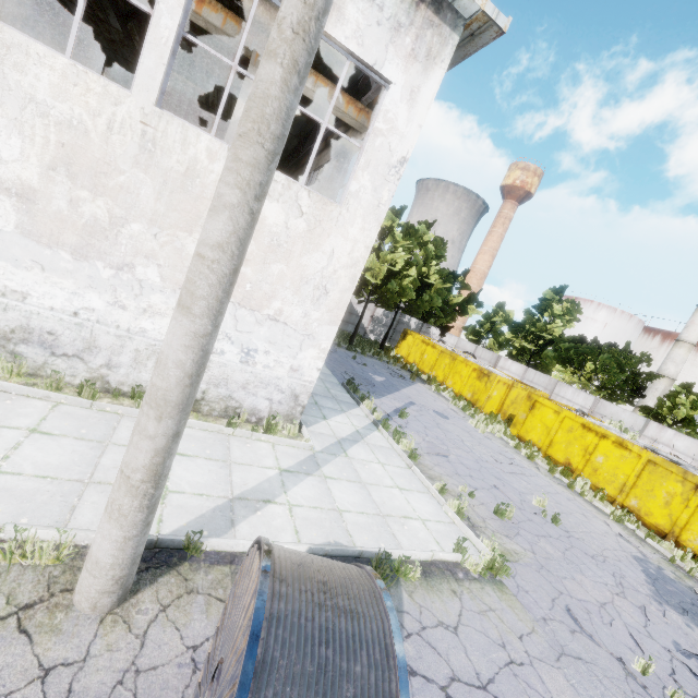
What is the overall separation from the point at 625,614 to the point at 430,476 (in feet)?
15.2

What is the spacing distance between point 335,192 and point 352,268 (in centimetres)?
560

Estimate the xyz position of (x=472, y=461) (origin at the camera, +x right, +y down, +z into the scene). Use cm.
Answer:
(436, 398, 1230)

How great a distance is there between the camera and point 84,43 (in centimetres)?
1766

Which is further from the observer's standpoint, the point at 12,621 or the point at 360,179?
the point at 360,179

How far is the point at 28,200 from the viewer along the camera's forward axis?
19.0ft

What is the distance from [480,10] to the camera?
6953mm

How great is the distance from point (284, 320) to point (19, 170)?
499 centimetres

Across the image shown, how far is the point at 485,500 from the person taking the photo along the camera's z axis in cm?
961

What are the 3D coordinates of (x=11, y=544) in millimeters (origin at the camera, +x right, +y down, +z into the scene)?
(-3342, 1938, 3455)

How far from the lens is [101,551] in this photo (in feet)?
10.7

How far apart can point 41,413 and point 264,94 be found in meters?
6.18

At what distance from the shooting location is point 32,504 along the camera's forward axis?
165 inches

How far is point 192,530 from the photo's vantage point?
4344 mm

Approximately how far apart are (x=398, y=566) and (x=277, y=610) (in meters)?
4.28

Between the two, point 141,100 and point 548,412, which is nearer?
point 141,100

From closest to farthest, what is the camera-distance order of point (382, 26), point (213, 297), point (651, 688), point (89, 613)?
point (213, 297) → point (89, 613) → point (651, 688) → point (382, 26)

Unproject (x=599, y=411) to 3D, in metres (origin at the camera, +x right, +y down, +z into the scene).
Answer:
(16.00, 4.01, 22.31)

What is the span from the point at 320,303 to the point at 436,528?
17.9 feet

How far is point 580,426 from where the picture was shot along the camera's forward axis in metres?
16.1

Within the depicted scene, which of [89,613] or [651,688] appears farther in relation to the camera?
[651,688]

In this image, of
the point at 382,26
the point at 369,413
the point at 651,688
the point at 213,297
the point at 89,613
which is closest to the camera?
the point at 213,297

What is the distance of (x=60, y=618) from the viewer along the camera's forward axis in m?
3.25
